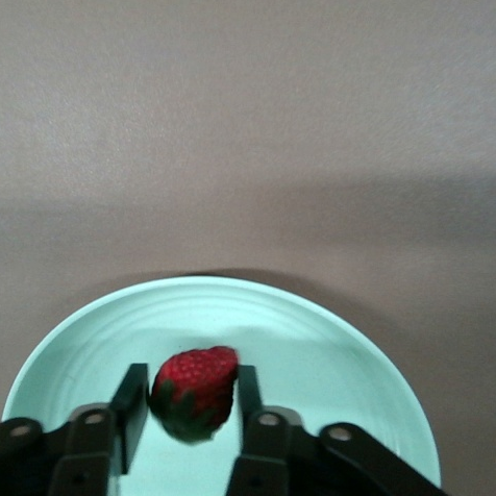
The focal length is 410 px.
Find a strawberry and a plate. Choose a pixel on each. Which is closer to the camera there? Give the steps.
Strawberry: at (194, 386), depth ≈ 13.9 cm
Plate: at (321, 370), depth ≈ 18.5 cm
Depths: 13.9 < 18.5
Closer to the camera: strawberry
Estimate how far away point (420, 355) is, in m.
0.186
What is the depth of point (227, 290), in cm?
17.6
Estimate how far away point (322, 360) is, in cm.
18.3
